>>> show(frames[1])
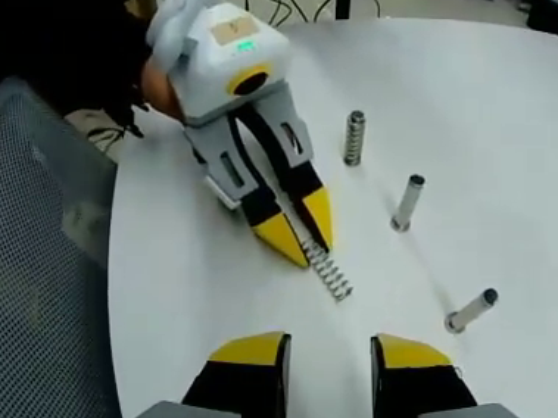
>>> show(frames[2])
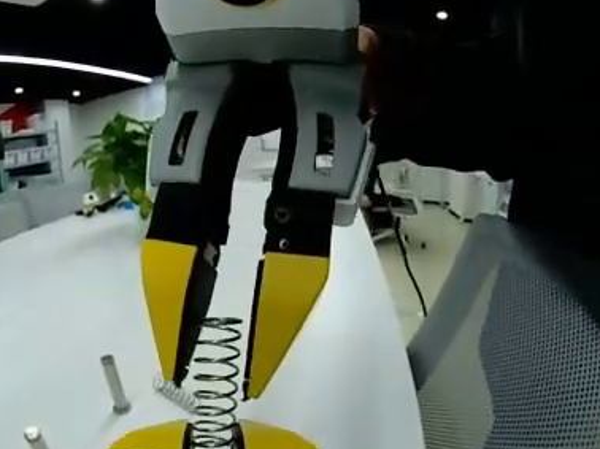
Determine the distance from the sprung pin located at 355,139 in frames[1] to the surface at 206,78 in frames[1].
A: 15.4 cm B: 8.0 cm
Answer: A
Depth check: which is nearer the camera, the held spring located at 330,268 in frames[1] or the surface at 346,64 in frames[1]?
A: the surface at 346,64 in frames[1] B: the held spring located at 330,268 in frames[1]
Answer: B
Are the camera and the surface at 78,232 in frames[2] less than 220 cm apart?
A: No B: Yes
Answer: B
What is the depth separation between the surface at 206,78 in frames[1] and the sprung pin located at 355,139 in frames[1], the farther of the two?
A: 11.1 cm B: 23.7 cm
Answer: A
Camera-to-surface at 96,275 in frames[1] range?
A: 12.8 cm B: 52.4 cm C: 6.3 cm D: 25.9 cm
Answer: D
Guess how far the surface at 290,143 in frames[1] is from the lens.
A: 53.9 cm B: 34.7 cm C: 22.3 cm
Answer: C
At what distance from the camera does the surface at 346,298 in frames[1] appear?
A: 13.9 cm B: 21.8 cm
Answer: B
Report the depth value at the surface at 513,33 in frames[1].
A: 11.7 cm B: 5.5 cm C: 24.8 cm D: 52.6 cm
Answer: D
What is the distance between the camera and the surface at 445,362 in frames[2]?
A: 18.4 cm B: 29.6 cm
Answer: B
